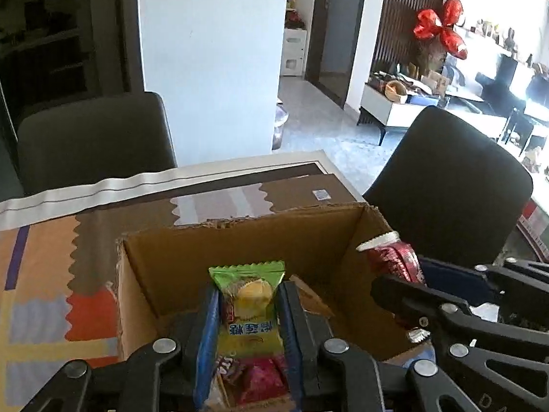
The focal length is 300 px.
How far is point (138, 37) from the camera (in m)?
0.952
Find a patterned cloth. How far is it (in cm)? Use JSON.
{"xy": [25, 301], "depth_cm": 32.2}
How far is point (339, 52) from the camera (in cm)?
283.7
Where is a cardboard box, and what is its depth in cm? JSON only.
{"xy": [162, 264], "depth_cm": 25.9}
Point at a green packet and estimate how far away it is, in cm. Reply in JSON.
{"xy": [249, 321], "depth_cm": 11.1}
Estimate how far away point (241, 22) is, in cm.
103.1
